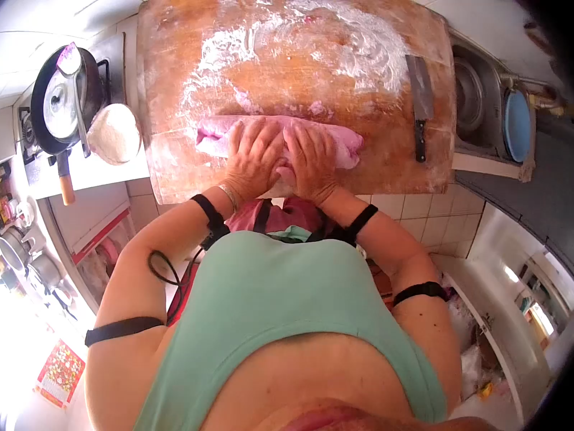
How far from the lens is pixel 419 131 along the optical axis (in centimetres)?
46.6

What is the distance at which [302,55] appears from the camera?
1.273 ft

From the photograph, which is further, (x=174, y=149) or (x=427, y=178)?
(x=427, y=178)

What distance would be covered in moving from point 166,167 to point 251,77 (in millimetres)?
294

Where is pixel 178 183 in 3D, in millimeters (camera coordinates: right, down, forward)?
(-265, -80, 493)

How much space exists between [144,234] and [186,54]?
40.2 cm

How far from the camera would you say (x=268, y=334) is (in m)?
0.17

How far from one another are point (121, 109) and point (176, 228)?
0.36 m

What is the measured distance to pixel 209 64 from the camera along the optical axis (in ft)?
1.25

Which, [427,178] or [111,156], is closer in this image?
[111,156]

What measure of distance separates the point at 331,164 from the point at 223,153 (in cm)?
22.0

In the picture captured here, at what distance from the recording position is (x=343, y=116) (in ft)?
1.50

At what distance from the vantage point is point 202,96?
0.41 meters

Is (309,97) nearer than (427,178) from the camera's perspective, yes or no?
Yes

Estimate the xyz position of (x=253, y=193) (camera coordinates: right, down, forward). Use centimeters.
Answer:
(-6.7, -4.4, 43.8)

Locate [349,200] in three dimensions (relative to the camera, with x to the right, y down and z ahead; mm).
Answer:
(130, -32, 447)

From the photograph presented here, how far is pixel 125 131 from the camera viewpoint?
0.42m

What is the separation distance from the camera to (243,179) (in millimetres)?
421

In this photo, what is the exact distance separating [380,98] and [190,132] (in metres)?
0.46

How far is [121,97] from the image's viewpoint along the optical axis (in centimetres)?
41.1

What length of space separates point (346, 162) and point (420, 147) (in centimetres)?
24.6
